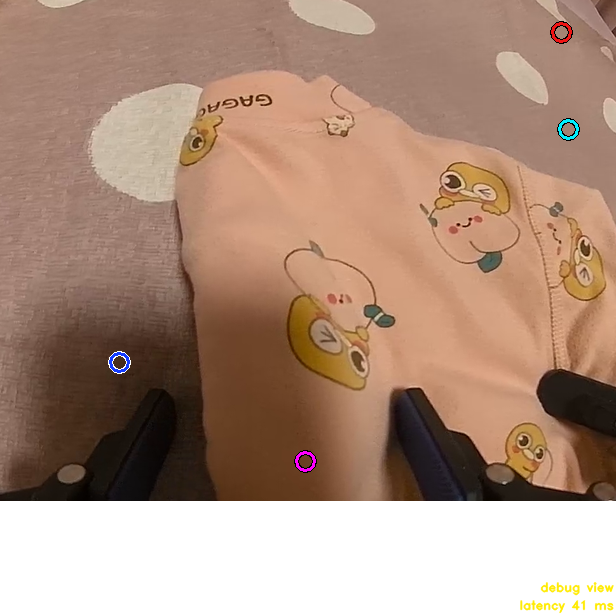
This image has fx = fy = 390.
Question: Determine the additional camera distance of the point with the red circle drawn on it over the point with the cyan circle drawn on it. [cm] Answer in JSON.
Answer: {"value_cm": 5.0}

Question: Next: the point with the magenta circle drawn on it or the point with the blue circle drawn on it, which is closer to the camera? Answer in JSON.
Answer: {"value": "point with the magenta circle drawn on it"}

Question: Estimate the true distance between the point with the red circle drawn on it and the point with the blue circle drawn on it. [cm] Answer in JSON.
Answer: {"value_cm": 55.9}

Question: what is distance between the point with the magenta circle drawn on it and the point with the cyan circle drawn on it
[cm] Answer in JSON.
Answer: {"value_cm": 38.8}

